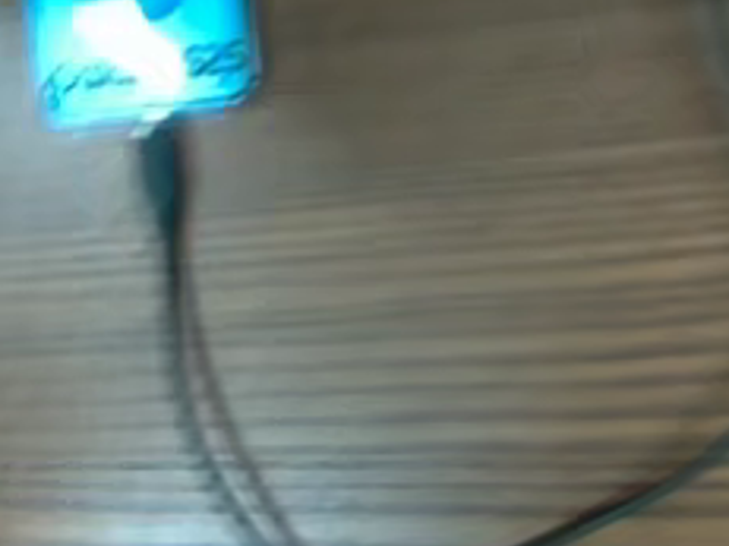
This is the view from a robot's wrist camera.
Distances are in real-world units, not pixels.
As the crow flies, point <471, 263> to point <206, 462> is 109 millimeters.
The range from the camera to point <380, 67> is 287 millimeters.
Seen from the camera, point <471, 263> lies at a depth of 292 millimeters.
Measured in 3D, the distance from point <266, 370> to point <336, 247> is 45 millimeters.
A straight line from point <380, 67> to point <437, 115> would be 21 millimeters long.
